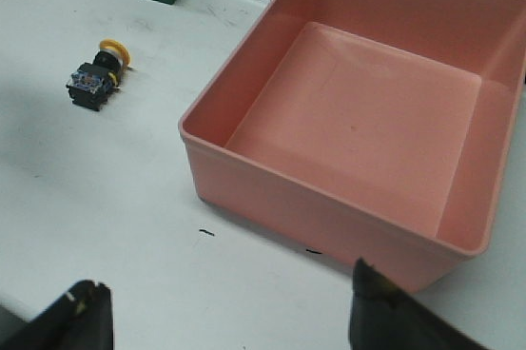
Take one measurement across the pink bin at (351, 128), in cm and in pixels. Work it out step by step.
Actual size ≈ 23.6 cm
Opposite edges: (218, 73), (506, 154)
Size in the image = √((506 - 218)² + (154 - 73)²) = 299 px
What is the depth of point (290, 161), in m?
0.47
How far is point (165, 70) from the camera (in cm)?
55.1
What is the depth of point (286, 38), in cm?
53.9
